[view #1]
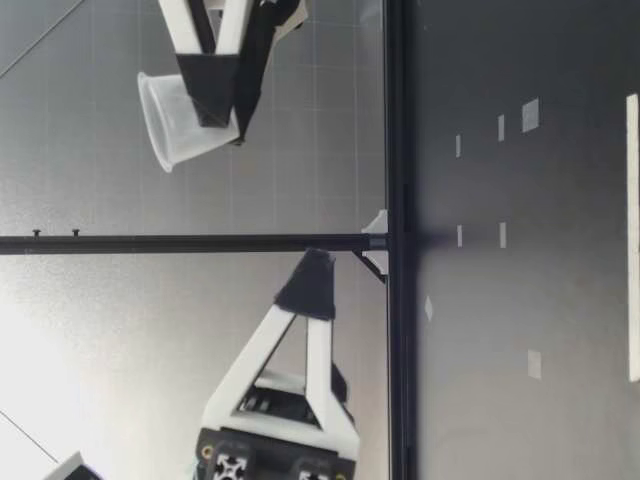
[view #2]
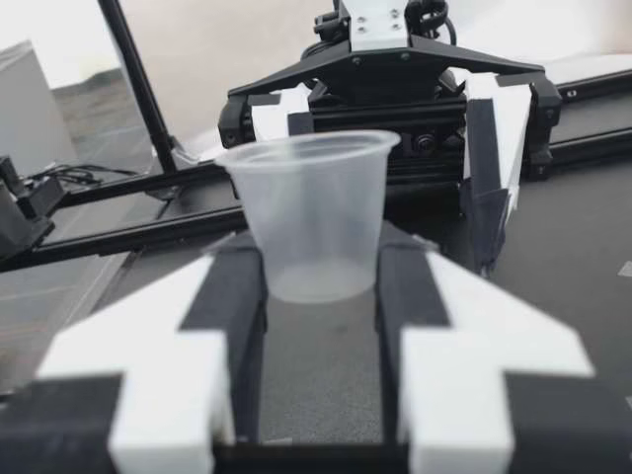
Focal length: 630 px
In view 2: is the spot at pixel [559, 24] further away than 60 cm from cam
yes

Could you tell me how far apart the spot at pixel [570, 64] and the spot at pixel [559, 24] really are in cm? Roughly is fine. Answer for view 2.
6

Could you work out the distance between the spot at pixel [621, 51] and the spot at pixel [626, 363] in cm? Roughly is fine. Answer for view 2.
64

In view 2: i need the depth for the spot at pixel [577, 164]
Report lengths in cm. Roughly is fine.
62

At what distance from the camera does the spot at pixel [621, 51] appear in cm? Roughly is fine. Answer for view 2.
86

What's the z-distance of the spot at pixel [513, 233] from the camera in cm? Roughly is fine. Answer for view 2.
54

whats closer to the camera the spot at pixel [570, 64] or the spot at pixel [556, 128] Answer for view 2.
spot at pixel [556, 128]

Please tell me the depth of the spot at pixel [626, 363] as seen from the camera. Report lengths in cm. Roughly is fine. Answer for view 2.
37

